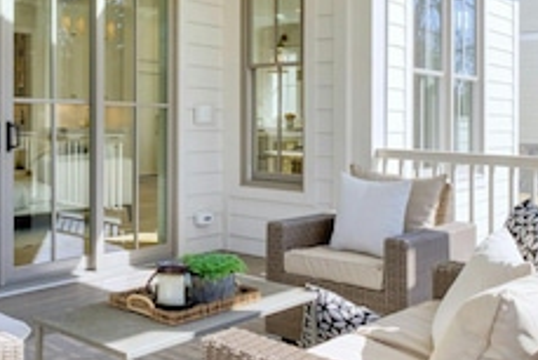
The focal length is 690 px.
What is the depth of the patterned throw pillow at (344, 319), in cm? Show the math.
Edges: (302, 317), (379, 317)
True size ≈ 29.9 cm
Size in the image = 379 - 302 = 77 px
Distance = focal length * true size / size in the image = 690 * 29.9 / 77 = 267.9 cm
